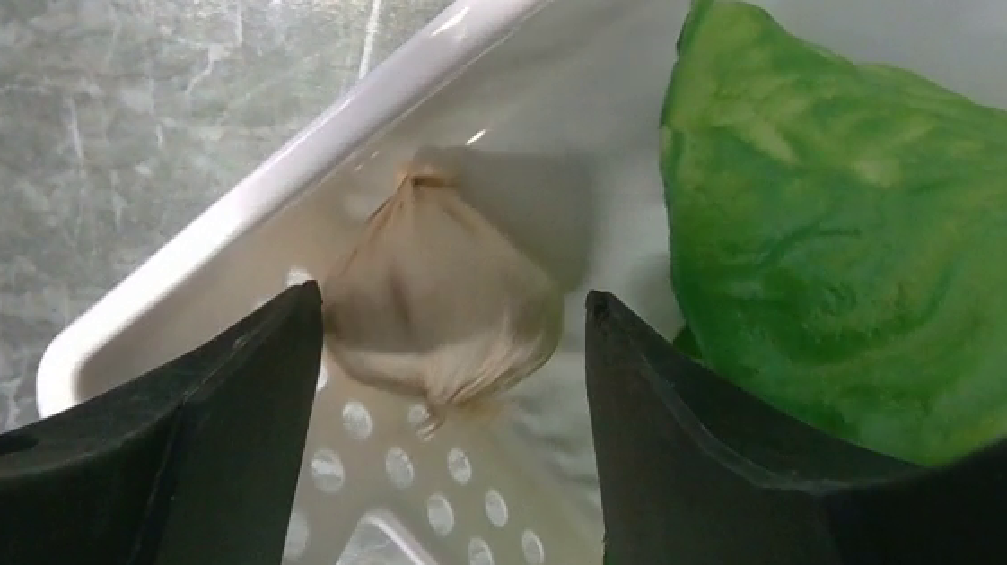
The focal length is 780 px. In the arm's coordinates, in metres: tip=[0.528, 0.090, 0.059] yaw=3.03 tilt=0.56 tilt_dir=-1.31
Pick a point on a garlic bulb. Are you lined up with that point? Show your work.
Garlic bulb: pixel (440, 305)
Where the gripper would land: (448, 302)
Gap right in the image ≈ -0.001 m
Gap up in the image ≈ 0.000 m
Image right, in the arm's axes = (cos(yaw), sin(yaw)) = (cos(3.03), sin(3.03)) = (-0.994, 0.111)
Image up, in the arm's axes = (-sin(yaw), cos(yaw)) = (-0.111, -0.994)
Move = gap right × image right + gap up × image up = -0.001 × (-0.994, 0.111) + 0.000 × (-0.111, -0.994) = (0.001, 0.000) m
Goal = tip + move = (0.528, 0.090) + (0.001, 0.000) = (0.529, 0.090) m
Distance to move = √(0.001² + 0.000²) = 0.001 m
Lined up (within 0.02 m)? 0.001 < 0.02, so yes
